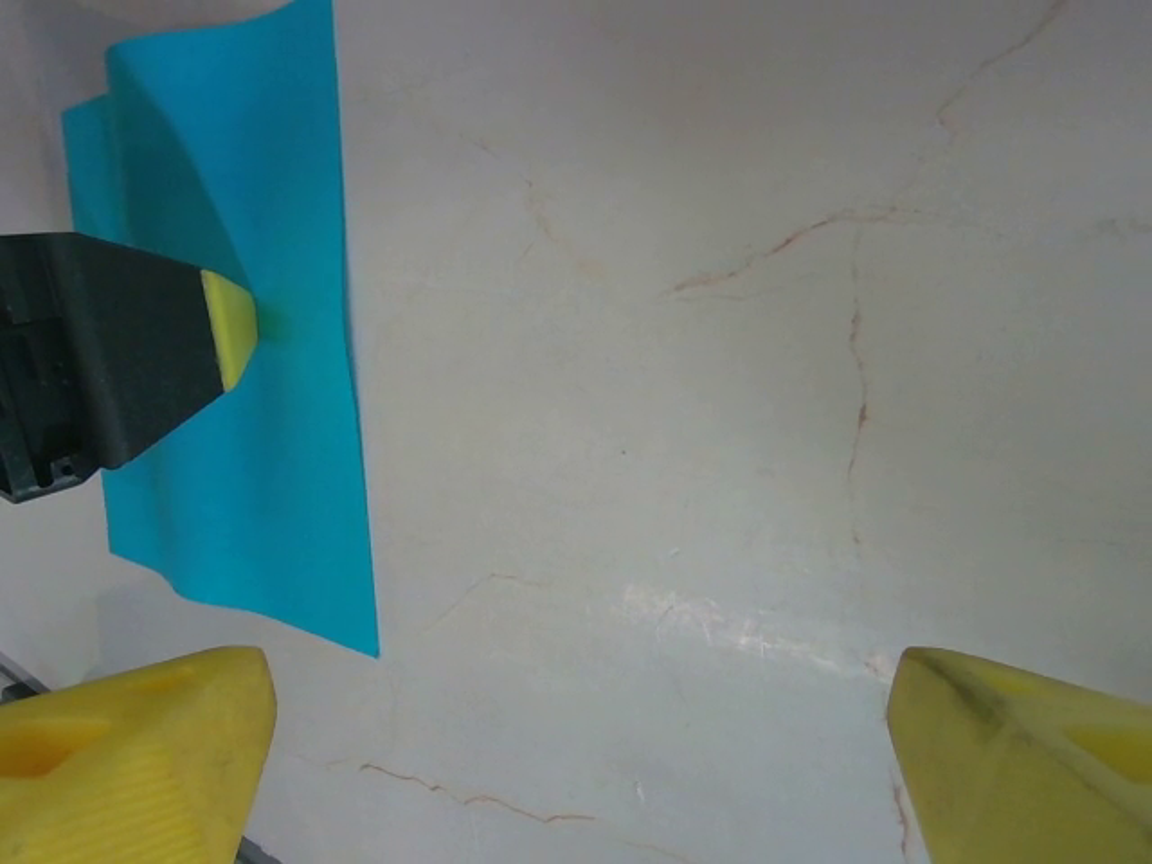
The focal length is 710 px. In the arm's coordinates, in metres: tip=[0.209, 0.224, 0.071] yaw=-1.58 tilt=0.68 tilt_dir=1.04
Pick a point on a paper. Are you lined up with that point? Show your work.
Paper: at (234, 467)
Going straight down, the gripper lands at: (754, 564)
Gap right in the picture: about -0.195 m
Gap up in the picture: about -0.004 m
Picture right, in the arm's axes = (cos(yaw), sin(yaw)) = (cos(-1.58), sin(-1.58)) = (-0.009, -1.000)
Picture up, in the arm's axes = (-sin(yaw), cos(yaw)) = (1.000, -0.009)
Move = gap right * picture right + gap up * picture up = -0.195 * (-0.009, -1.000) + (-0.004) * (1.000, -0.009) = (-0.002, 0.195) m
New position = tip + move = (0.209, 0.224) + (-0.002, 0.195) = (0.207, 0.419) m
Distance to move = sqrt((-0.002)^2 + 0.195^2) = 0.195 m
Lined up (within 0.02 m)? 0.195 >= 0.02, so no
